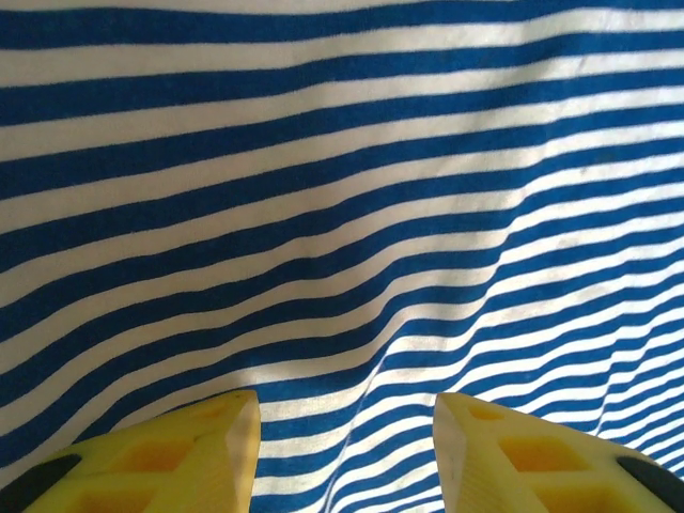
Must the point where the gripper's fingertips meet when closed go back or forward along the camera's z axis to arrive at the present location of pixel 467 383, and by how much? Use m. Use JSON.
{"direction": "forward", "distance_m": 0.035}

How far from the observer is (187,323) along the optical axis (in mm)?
91

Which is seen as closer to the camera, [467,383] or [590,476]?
[590,476]

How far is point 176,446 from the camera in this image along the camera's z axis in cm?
7.1

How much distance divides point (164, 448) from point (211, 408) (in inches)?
0.46

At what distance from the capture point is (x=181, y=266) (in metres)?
0.09

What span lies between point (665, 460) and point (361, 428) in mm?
155

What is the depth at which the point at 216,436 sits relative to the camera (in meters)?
0.07

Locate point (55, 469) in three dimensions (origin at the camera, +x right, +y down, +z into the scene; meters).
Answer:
(-0.041, 0.031, 0.061)

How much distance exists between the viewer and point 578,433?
71mm

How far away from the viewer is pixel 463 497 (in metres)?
0.07

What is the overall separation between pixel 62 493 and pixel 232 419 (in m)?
0.03

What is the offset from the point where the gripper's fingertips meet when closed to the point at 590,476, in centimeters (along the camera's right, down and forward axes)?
(3.4, -0.3, -3.4)

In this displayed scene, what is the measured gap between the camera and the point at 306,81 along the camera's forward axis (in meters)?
0.08

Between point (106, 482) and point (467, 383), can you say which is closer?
point (106, 482)

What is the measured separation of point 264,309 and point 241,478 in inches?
1.36

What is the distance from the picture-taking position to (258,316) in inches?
3.80

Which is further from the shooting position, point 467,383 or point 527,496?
point 467,383

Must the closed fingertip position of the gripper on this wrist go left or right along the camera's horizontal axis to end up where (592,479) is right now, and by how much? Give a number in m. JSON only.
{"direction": "right", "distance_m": 0.034}

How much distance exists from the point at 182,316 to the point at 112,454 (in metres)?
0.03

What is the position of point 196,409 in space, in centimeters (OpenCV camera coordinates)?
(-2.7, 2.9, 8.0)

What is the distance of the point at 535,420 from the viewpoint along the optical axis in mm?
76

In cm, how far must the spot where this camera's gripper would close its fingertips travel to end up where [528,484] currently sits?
4.4

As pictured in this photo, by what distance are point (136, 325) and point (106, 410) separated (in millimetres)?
21

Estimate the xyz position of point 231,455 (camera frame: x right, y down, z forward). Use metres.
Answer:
(-0.019, 0.034, 0.072)
